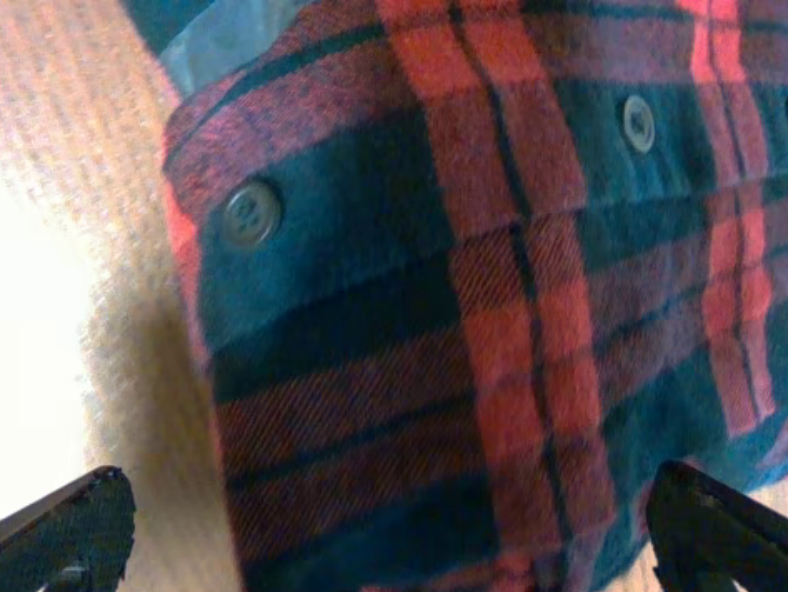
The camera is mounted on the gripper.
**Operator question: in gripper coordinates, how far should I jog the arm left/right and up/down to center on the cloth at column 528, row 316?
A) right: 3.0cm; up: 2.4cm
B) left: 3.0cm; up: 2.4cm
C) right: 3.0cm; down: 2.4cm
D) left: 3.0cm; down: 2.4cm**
A

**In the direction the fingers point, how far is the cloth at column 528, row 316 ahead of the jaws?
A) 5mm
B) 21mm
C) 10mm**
B

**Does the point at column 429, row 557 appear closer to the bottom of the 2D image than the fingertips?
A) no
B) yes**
B

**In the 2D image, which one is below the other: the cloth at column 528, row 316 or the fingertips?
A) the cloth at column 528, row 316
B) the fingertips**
B

